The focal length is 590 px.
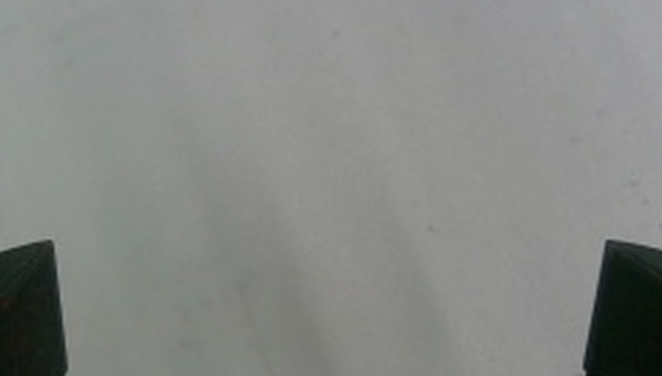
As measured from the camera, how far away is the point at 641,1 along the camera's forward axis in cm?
18.8

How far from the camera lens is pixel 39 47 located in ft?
0.613

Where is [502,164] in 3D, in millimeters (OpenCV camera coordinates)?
(50, -6, 181)

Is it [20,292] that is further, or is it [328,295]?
[328,295]

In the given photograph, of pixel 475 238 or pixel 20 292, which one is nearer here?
pixel 20 292

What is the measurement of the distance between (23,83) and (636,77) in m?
0.188

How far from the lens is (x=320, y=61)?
0.185 meters

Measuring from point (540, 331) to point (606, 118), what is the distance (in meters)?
0.065

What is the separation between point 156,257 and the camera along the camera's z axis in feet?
0.580

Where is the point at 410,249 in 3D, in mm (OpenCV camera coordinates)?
(23, 18, 177)

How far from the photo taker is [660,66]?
0.185 metres

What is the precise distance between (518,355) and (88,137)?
146 millimetres

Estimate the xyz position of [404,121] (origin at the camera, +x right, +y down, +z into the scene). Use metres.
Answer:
(0.021, -0.020, 0.183)

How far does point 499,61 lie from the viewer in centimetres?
18.5

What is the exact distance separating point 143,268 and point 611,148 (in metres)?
0.143

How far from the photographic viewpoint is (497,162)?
0.594 ft

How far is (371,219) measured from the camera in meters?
0.178

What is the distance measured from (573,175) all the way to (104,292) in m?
0.144

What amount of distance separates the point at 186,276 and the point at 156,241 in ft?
0.047

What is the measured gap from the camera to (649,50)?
0.609 feet
